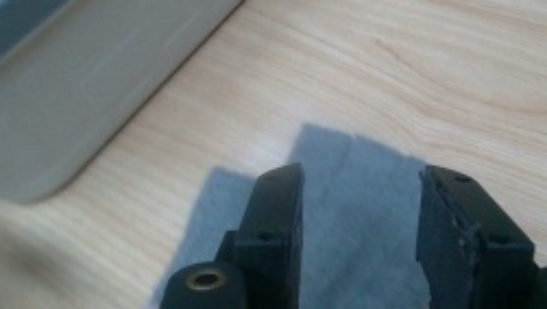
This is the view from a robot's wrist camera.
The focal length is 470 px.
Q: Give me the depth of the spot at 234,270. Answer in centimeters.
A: 7 centimetres, roughly.
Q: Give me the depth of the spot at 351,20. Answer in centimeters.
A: 26 centimetres, roughly.
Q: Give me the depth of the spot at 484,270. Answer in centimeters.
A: 7 centimetres, roughly.
